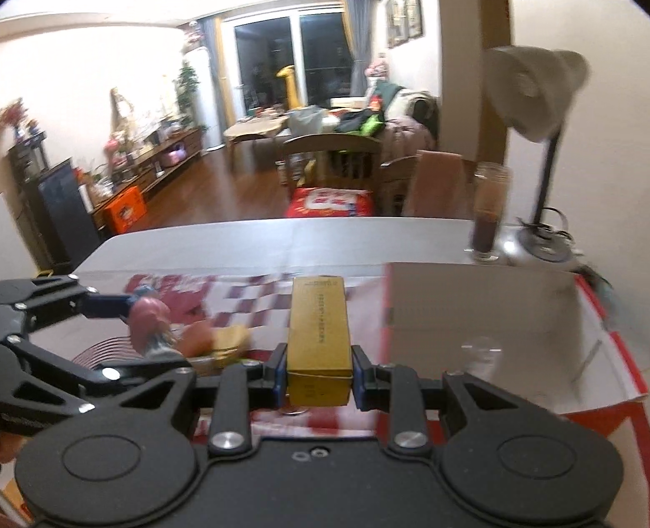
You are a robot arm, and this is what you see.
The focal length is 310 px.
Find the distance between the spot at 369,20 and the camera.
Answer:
Close to 134.5 in.
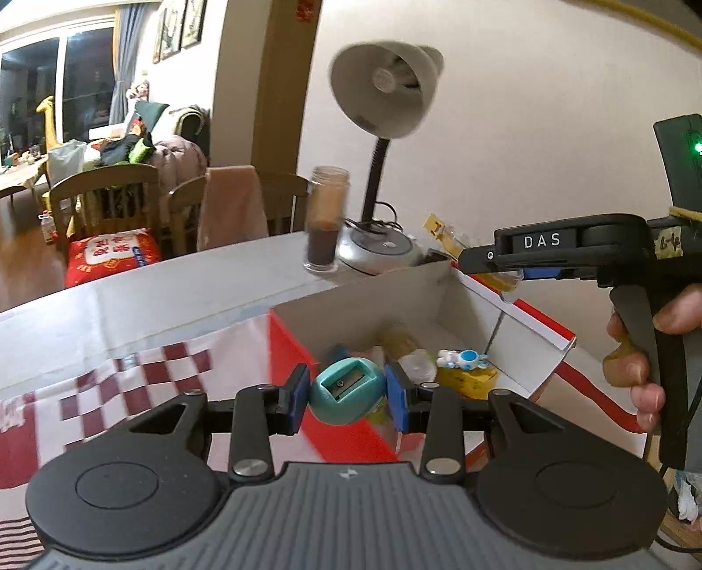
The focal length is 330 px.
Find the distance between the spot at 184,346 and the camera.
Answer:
Close to 14.7 in.
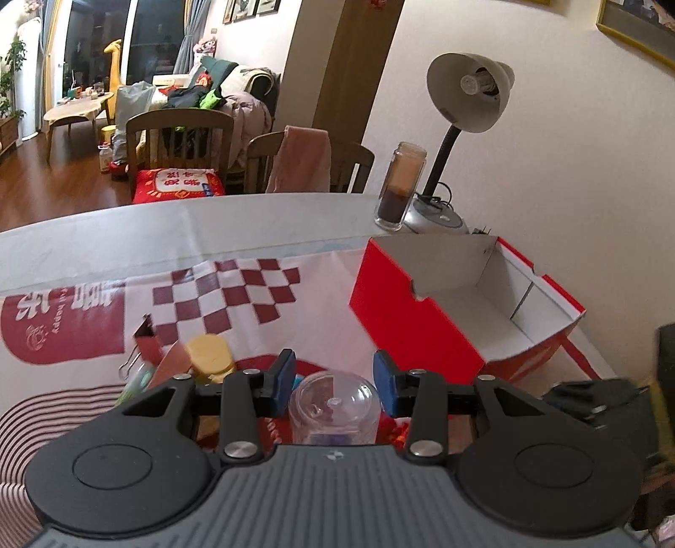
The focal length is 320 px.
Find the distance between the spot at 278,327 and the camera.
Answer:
Close to 14.5 in.
